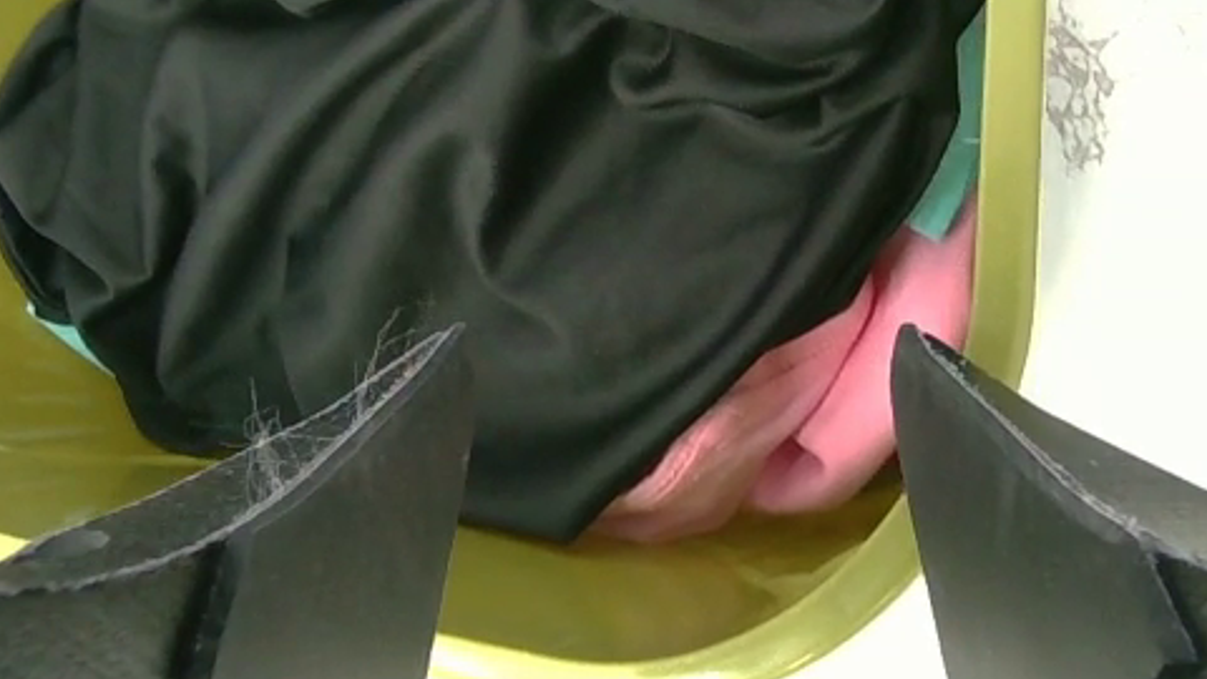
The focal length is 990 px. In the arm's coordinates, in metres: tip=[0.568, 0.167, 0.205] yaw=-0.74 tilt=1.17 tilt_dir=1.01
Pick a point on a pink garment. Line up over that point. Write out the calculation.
Pink garment: at (795, 438)
Where the gripper would land: (862, 411)
Error right in the picture ≈ -0.018 m
Error up in the picture ≈ -0.006 m
Picture right, in the arm's axes = (cos(yaw), sin(yaw)) = (cos(-0.74), sin(-0.74)) = (0.738, -0.674)
Picture up, in the arm's axes = (-sin(yaw), cos(yaw)) = (0.674, 0.738)
Move = error right × picture right + error up × picture up = -0.018 × (0.738, -0.674) + (-0.006) × (0.674, 0.738) = (-0.017, 0.008) m
Goal = tip + move = (0.568, 0.167) + (-0.017, 0.008) = (0.551, 0.175) m
Distance to move = √((-0.017)² + 0.008²) = 0.019 m
Lined up to begin with (within 0.02 m)? 0.019 < 0.02, so yes
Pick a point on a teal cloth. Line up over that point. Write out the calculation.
Teal cloth: at (954, 182)
Where the gripper would land: (862, 411)
Error right in the picture ≈ 0.029 m
Error up in the picture ≈ 0.052 m
Picture right, in the arm's axes = (cos(yaw), sin(yaw)) = (cos(-0.74), sin(-0.74)) = (0.738, -0.674)
Picture up, in the arm's axes = (-sin(yaw), cos(yaw)) = (0.674, 0.738)
Move = error right × picture right + error up × picture up = 0.029 × (0.738, -0.674) + 0.052 × (0.674, 0.738) = (0.056, 0.019) m
Goal = tip + move = (0.568, 0.167) + (0.056, 0.019) = (0.624, 0.186) m
Distance to move = √(0.056² + 0.019²) = 0.059 m
Lined up to begin with (within 0.02 m)? 0.059 ≥ 0.02, so no
